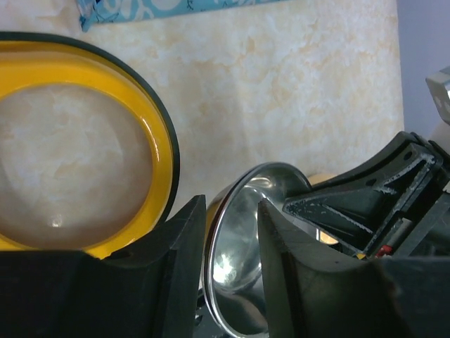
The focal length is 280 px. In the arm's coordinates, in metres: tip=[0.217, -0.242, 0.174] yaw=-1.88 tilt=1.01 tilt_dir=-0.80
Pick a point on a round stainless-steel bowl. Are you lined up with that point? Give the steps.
Round stainless-steel bowl: at (232, 282)
Spot straight below the gripper: (151, 188)
Gap right in the image ≈ 0.053 m
Gap up in the image ≈ -0.081 m
Image right, in the arm's axes = (cos(yaw), sin(yaw)) = (cos(-1.88), sin(-1.88)) = (-0.304, -0.953)
Image up, in the arm's axes = (-sin(yaw), cos(yaw)) = (0.953, -0.304)
Move = gap right × image right + gap up × image up = 0.053 × (-0.304, -0.953) + (-0.081) × (0.953, -0.304) = (-0.093, -0.026) m
Goal = tip + move = (0.217, -0.242) + (-0.093, -0.026) = (0.124, -0.268) m
Length of the move = √((-0.093)² + (-0.026)²) = 0.097 m
Lined up (within 0.02 m)? 0.097 ≥ 0.02, so no
